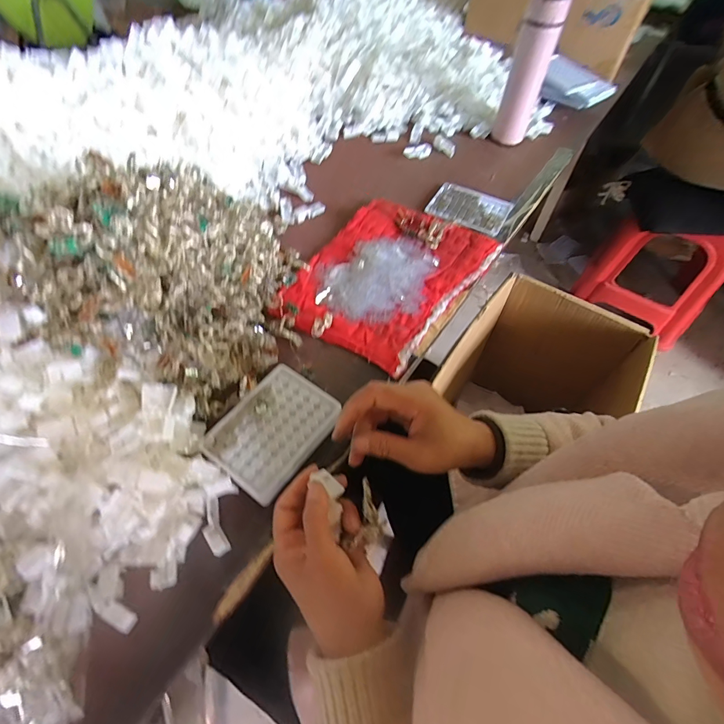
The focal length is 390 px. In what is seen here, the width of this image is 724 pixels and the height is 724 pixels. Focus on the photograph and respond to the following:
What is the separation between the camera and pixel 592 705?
0.537 feet

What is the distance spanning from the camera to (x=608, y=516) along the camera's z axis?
21.5 cm

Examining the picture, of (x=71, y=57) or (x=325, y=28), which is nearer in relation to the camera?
(x=71, y=57)

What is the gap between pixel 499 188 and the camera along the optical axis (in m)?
0.84

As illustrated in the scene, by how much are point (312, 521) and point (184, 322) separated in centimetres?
26.9

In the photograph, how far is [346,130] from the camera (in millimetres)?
798

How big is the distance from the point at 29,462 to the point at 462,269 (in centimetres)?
55.9

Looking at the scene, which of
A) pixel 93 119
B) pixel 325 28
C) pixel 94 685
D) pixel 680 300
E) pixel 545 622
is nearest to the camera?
pixel 545 622

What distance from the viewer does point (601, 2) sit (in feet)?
2.78

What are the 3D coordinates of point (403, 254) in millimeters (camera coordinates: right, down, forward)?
(63, -163, 594)

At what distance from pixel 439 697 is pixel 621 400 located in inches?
35.64

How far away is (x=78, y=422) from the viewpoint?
37.7 centimetres

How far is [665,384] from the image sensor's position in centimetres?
135.6

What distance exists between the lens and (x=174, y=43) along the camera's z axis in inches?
26.40

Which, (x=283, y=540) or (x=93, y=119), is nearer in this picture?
(x=283, y=540)

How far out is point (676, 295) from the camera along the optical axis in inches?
58.91

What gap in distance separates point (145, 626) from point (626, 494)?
1.299 ft

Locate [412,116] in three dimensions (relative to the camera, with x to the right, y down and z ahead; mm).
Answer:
(111, -536, 851)

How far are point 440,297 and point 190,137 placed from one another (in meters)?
0.51

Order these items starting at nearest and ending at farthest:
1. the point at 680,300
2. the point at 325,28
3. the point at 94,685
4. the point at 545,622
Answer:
the point at 545,622, the point at 94,685, the point at 325,28, the point at 680,300

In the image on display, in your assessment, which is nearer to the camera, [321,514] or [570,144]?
[321,514]

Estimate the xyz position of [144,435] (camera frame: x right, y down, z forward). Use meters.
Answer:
(-0.210, 0.071, 0.376)

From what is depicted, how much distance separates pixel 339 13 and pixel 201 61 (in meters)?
0.38
